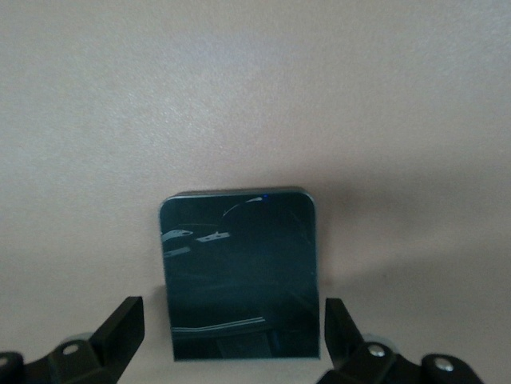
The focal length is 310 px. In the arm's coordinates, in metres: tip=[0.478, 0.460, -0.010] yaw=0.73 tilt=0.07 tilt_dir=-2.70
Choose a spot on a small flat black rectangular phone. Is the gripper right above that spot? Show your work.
Small flat black rectangular phone: at (239, 275)
Where the gripper would land: (237, 305)
Gap right in the image ≈ 0.003 m
Gap up in the image ≈ 0.023 m
Image right, in the arm's axes = (cos(yaw), sin(yaw)) = (cos(0.73), sin(0.73)) = (0.745, 0.667)
Image up, in the arm's axes = (-sin(yaw), cos(yaw)) = (-0.667, 0.745)
Move = gap right × image right + gap up × image up = 0.003 × (0.745, 0.667) + 0.023 × (-0.667, 0.745) = (-0.013, 0.019) m
Target = tip + move = (0.478, 0.460) + (-0.013, 0.019) = (0.465, 0.479) m
Distance to move = √((-0.013)² + 0.019²) = 0.023 m
Lined up (within 0.02 m)? 0.023 ≥ 0.02, so no
